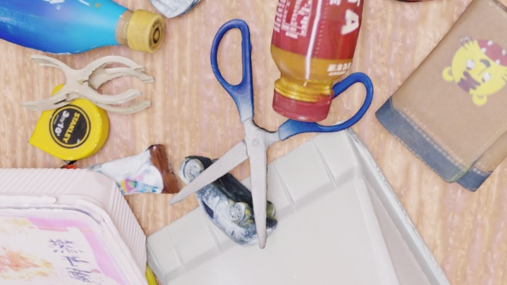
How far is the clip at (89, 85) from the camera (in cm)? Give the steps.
Opposite edges: (25, 102), (150, 105)
True size parallel to the image plane ≈ 9.9 cm
Size in the image = √((150 − 25)² + (105 − 102)²) = 125 px
Focal length ≈ 780 px
Depth = focal length × true size / size in the image = 780 × 9.9 / 125 = 61.8 cm
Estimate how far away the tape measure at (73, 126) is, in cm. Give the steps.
Opposite edges: (30, 136), (108, 135)
True size parallel to the image plane ≈ 6.4 cm
Size in the image = √((108 − 30)² + (136 − 135)²) = 78 px
Depth = focal length × true size / size in the image = 780 × 6.4 / 78 = 64.0 cm
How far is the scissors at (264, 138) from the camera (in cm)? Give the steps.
Opposite edges: (247, 25), (171, 202)
True size parallel to the image plane ≈ 14.0 cm
Size in the image = √((247 − 171)² + (202 − 25)²) = 193 px
Depth = focal length × true size / size in the image = 780 × 14.0 / 193 = 56.6 cm
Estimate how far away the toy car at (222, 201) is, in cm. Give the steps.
Opposite edges: (181, 163), (270, 232)
True size parallel to the image plane ≈ 8.7 cm
Size in the image = √((270 − 181)² + (232 − 163)²) = 113 px
Depth = focal length × true size / size in the image = 780 × 8.7 / 113 = 60.1 cm
